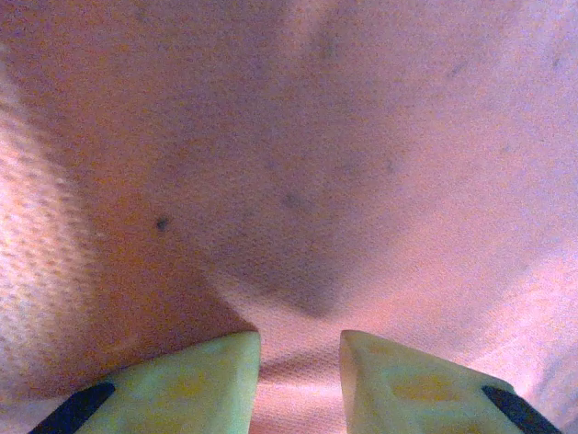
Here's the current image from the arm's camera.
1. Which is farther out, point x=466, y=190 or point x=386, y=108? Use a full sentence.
Looking at point x=466, y=190 and point x=386, y=108, the one further back is point x=466, y=190.
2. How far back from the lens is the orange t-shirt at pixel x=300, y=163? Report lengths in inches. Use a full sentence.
In this image, the depth of the orange t-shirt at pixel x=300, y=163 is roughly 2.8 in.
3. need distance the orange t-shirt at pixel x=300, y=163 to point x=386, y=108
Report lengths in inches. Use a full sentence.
The vector from the orange t-shirt at pixel x=300, y=163 to point x=386, y=108 has a length of 0.9 in.
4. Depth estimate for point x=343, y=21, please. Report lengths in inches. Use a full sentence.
In camera coordinates, point x=343, y=21 has a depth of 2.4 in.
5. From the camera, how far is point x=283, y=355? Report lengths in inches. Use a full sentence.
The scene depth at point x=283, y=355 is 3.9 in.
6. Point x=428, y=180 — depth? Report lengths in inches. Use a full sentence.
Measured from the camera, point x=428, y=180 is 3.5 in away.
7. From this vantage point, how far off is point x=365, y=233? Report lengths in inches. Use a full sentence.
Relative to the camera, point x=365, y=233 sits at a depth of 3.5 in.
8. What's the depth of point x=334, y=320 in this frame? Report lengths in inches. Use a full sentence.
As far as I can tell, point x=334, y=320 is 4.0 in from the camera.
